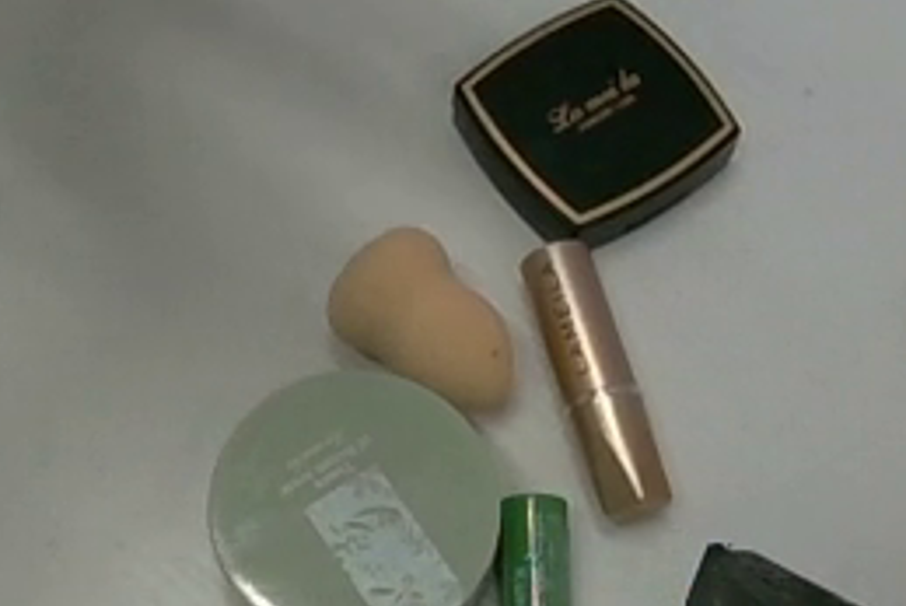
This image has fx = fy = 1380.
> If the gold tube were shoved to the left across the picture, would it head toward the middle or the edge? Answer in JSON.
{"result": "the middle"}
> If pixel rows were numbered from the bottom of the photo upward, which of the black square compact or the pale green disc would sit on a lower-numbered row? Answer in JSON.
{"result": "the pale green disc"}
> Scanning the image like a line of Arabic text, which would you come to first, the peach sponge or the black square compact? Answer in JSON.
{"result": "the black square compact"}
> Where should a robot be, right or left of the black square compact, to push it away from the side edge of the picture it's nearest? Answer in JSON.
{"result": "right"}
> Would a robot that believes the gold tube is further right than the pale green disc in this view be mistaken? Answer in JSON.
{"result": "no"}
